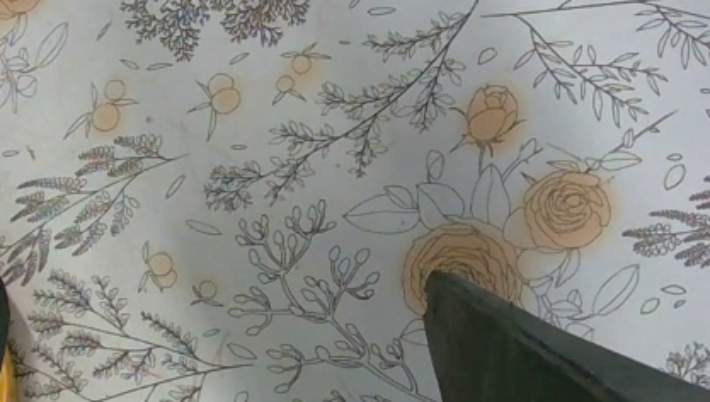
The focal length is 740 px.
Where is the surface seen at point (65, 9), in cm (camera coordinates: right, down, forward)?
(-11.2, -7.5, 27.1)

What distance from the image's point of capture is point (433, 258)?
263 mm

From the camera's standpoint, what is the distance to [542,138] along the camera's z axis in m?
0.260

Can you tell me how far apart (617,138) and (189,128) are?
14.5 centimetres

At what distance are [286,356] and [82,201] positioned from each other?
0.320ft

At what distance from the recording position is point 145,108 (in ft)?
0.882

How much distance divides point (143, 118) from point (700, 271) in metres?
0.195

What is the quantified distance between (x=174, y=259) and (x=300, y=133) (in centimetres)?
6.6

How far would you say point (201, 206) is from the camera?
268 mm

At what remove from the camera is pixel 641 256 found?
259 millimetres

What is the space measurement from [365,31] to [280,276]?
92 mm

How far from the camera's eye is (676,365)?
25.8 centimetres

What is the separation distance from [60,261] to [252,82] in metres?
0.102

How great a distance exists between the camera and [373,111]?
26.4 cm

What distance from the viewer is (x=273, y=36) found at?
0.872ft

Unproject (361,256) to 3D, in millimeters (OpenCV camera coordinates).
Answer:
(1, 19, 264)

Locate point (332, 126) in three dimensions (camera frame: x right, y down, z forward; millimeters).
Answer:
(-9, -26, 265)

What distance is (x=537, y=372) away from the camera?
4.07 inches
